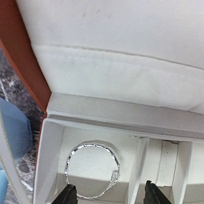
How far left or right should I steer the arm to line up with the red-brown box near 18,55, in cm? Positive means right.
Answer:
-5.2
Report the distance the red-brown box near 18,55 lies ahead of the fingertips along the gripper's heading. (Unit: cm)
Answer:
1.9
